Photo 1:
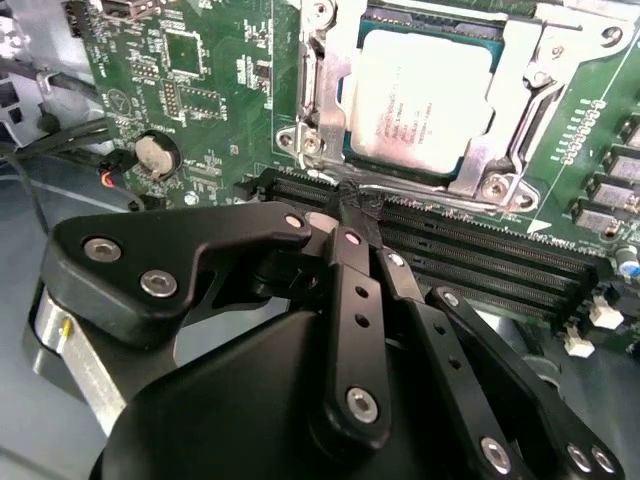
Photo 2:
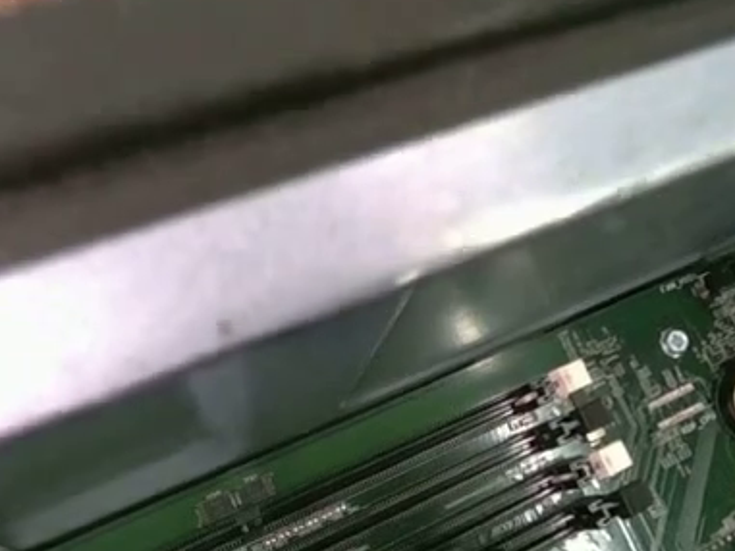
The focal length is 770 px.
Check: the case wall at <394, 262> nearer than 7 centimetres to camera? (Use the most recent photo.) Yes.
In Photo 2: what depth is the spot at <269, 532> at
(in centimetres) Somewhere near 16.9 centimetres.
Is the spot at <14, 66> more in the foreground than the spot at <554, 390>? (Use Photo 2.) Yes.
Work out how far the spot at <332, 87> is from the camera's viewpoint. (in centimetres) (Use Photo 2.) The camera is 3.7 centimetres from the spot at <332, 87>.
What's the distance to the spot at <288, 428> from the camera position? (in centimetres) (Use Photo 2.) Roughly 16.6 centimetres.
